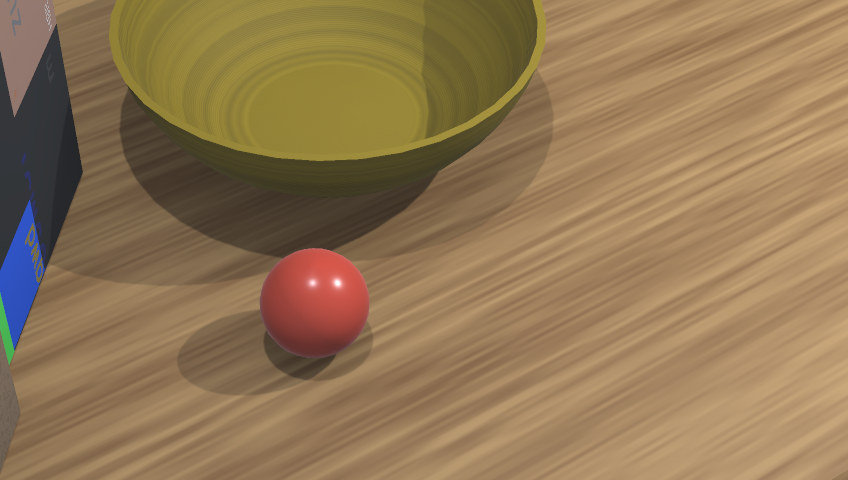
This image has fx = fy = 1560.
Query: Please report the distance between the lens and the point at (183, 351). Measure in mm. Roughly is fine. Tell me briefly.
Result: 492mm, roughly.
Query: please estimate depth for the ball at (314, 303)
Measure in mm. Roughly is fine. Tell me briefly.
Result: Depth: 467mm.
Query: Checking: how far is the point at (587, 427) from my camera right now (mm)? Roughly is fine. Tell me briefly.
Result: 473mm from the camera.
